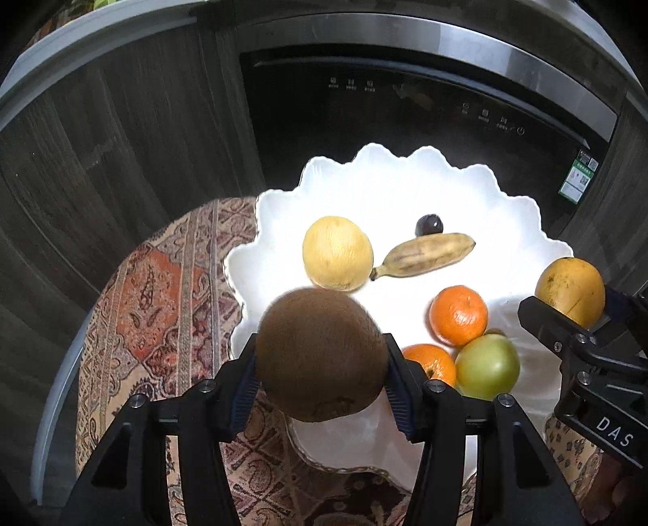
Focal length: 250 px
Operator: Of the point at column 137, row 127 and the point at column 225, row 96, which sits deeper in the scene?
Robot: The point at column 225, row 96
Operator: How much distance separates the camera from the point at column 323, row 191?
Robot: 8.5 inches
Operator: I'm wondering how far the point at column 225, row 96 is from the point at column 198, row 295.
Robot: 15.2 inches
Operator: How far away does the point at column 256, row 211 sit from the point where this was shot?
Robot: 7.2 inches
